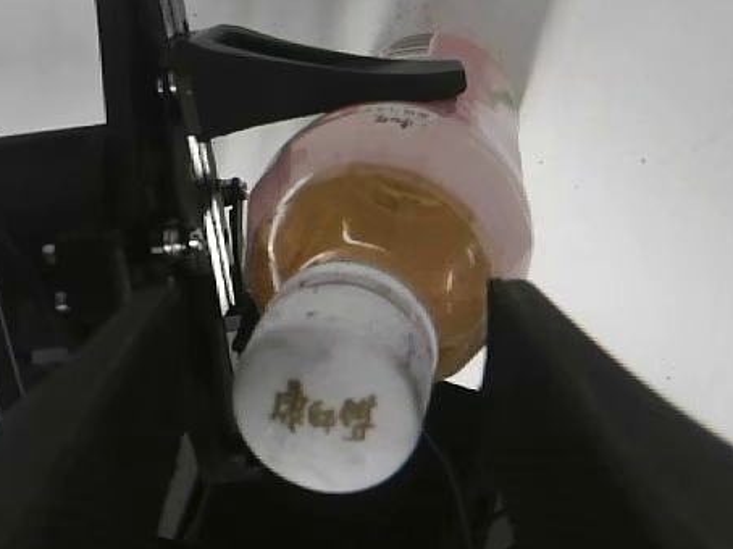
- vertical offset, wrist-cam image, gripper line to the bottle located at <388, 212>
- 0.8 cm up.
- What is the projected distance from the fingertips to the bottle located at <388, 212> along the approach direction?
- 2.8 cm.
- Tell the distance of the fingers tips to the white cap located at <336, 365>.
- 1.1 cm.
- Is the gripper more to the left than the bottle located at <388, 212> is? (yes/no)
- Yes.
